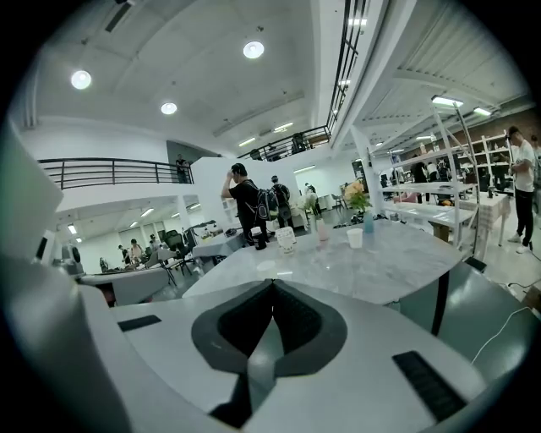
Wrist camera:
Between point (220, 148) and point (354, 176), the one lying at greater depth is point (220, 148).
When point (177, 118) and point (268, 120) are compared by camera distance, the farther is point (268, 120).
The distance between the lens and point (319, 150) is 16 ft.
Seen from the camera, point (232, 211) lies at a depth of 14 ft.
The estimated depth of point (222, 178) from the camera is 14 ft.
